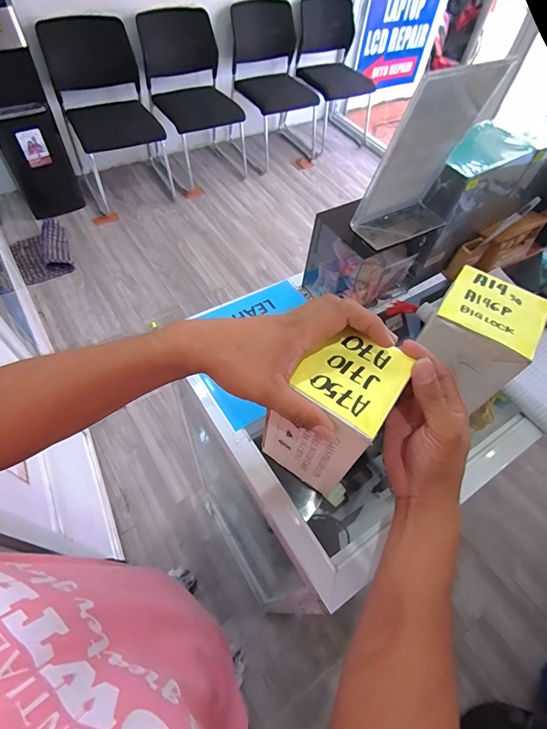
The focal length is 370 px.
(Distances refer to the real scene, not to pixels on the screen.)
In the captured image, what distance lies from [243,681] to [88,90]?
9.233 feet

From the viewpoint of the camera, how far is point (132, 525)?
4.362 feet

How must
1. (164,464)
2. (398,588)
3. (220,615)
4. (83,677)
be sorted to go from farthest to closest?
(164,464), (220,615), (398,588), (83,677)

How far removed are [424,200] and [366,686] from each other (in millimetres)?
547

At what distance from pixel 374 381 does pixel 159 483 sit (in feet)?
4.264

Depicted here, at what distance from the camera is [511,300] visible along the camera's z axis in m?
0.373

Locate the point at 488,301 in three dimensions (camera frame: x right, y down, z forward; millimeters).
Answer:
(216, -64, 369)

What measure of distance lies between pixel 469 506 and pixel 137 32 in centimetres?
288.2

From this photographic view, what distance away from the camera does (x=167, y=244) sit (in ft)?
6.943

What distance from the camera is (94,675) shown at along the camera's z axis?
0.705 ft

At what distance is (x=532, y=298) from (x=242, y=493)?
123.7cm

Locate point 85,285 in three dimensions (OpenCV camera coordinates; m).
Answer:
(-1.015, -0.426, 1.989)

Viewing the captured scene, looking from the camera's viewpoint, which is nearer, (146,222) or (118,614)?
(118,614)

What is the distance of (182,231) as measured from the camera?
214.7 cm

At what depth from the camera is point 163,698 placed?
0.225 m

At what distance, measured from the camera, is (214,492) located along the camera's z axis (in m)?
1.414

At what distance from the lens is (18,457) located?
1.105 ft

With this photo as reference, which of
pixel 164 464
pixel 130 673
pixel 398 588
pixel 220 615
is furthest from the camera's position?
pixel 164 464

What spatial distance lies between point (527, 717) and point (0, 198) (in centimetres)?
314.6

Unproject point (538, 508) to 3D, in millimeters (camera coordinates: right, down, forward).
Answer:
(1054, 573, 1461)

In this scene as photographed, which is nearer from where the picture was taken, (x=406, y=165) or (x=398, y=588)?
(x=398, y=588)

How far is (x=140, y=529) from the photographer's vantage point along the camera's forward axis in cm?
133.0

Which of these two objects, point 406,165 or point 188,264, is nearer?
point 406,165
